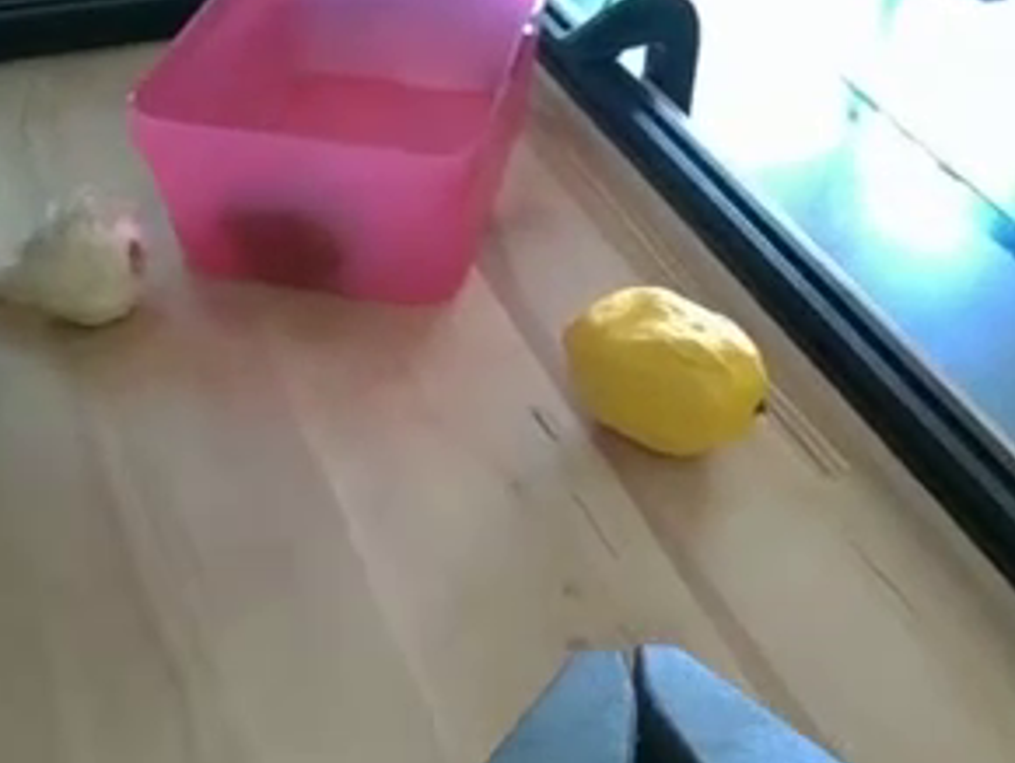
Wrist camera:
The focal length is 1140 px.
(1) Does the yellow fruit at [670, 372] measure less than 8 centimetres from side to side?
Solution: Yes
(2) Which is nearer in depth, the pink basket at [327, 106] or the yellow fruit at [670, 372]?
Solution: yellow fruit
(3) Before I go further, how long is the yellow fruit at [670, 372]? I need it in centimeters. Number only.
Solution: 6.5
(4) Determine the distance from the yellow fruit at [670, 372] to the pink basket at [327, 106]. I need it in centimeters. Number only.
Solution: 24.9
